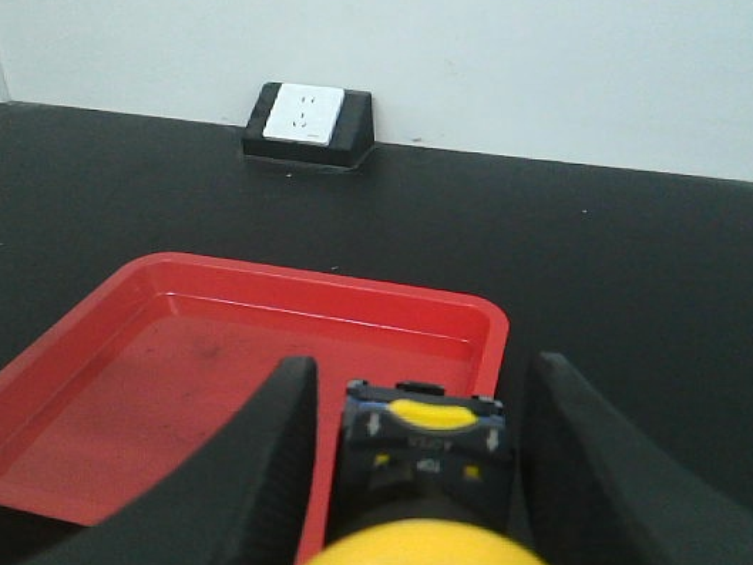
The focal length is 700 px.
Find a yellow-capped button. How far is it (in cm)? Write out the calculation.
Pixel: (439, 417)
Edge pixels: (391, 410), (474, 421)
Apparent size = √((474 - 391)² + (421 - 410)²) = 84 px
True size ≈ 1.3 cm
Distance = focal length · true size / apparent size = 700 · 1.3 / 84 = 10.8 cm
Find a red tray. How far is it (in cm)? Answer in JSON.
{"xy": [84, 421], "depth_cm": 48.7}
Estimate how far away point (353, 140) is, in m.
0.86
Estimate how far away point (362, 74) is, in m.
0.90
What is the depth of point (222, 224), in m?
0.74
